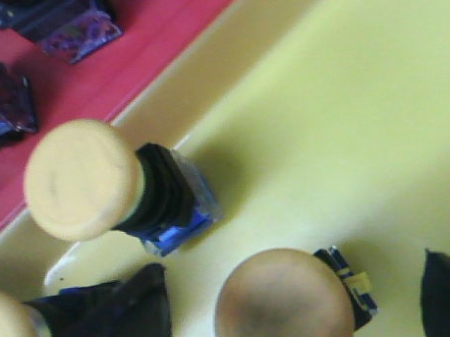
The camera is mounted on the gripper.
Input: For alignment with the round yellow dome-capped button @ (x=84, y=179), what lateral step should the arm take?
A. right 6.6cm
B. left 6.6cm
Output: B
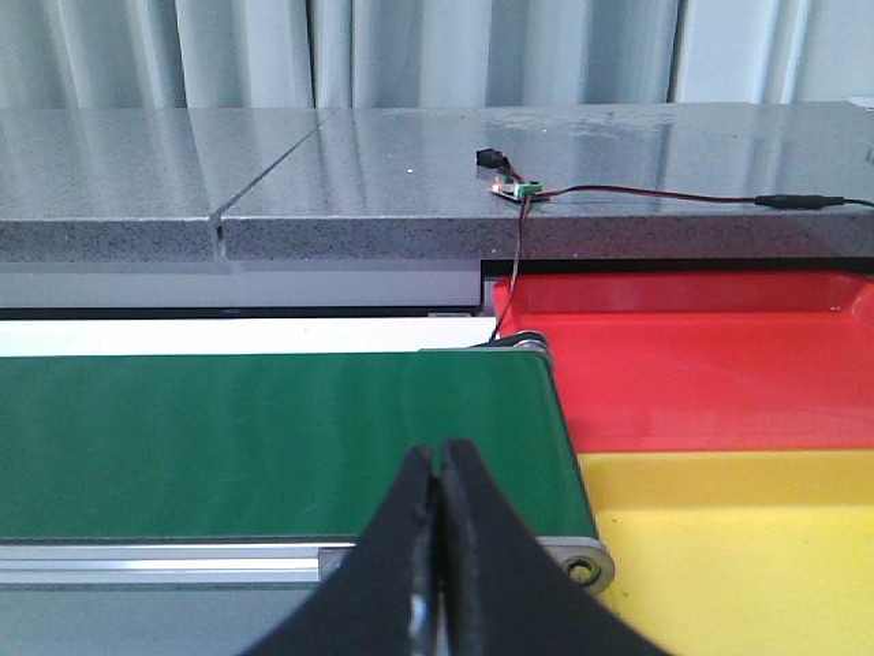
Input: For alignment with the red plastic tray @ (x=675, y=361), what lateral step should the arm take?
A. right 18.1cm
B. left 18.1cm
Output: A
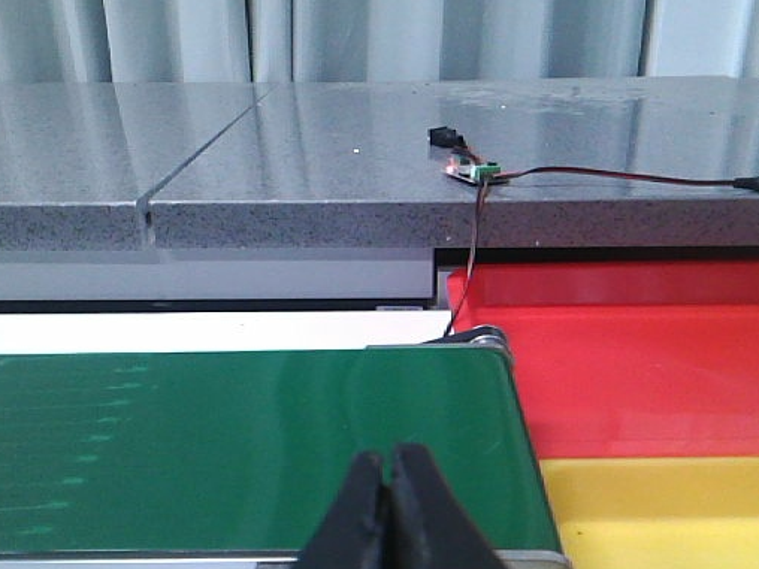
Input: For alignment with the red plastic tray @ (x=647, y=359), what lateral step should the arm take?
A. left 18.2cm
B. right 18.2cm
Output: B
